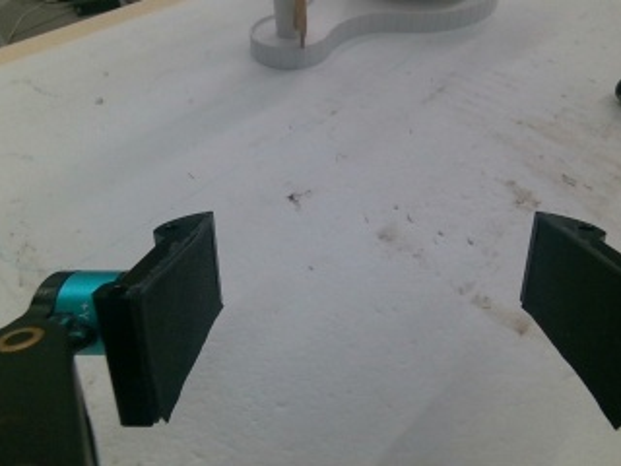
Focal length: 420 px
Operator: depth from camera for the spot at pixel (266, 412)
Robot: 0.147 metres.
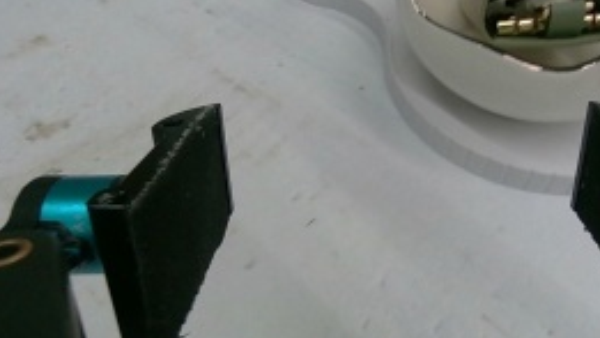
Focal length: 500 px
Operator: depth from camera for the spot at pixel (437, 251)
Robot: 0.212 metres.
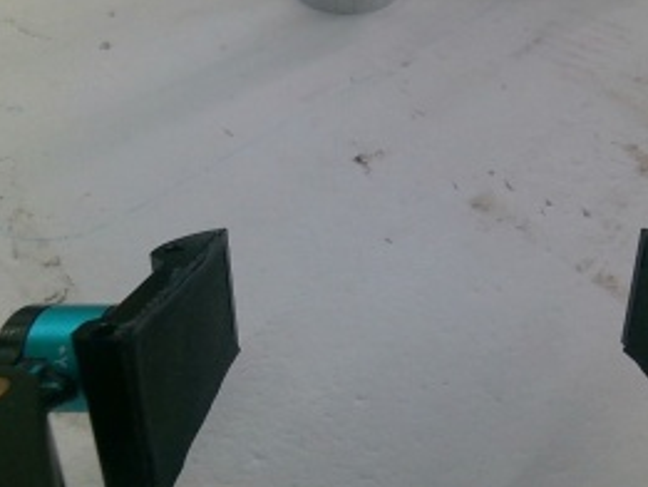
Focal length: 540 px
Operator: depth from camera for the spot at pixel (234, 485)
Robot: 0.134 metres.
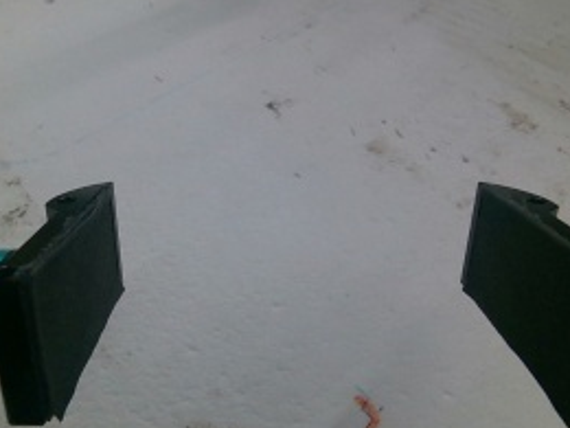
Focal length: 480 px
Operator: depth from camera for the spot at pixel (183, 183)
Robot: 0.185 metres.
